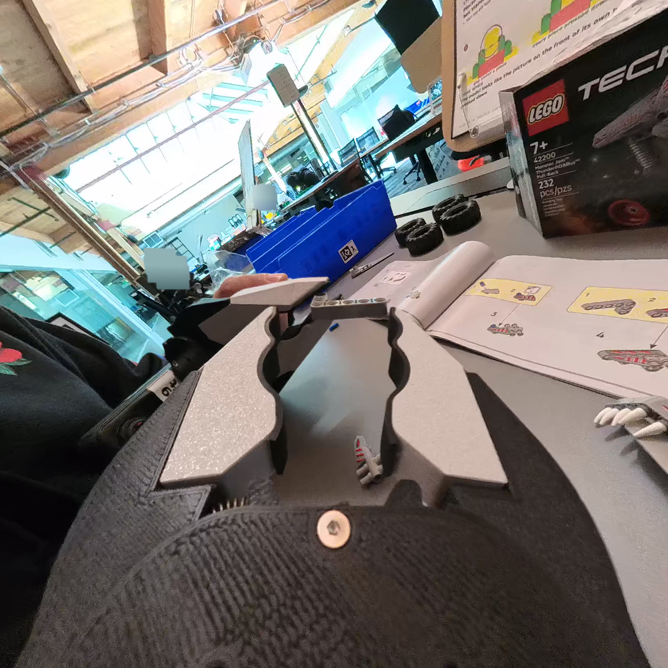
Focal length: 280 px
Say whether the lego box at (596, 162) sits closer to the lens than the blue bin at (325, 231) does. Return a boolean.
true
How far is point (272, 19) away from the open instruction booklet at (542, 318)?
roughly 6.935 metres
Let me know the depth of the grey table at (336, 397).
roughly 0.286 metres
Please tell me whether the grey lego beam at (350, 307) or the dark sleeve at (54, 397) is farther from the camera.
the dark sleeve
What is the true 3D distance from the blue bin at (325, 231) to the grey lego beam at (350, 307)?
roughly 0.417 metres
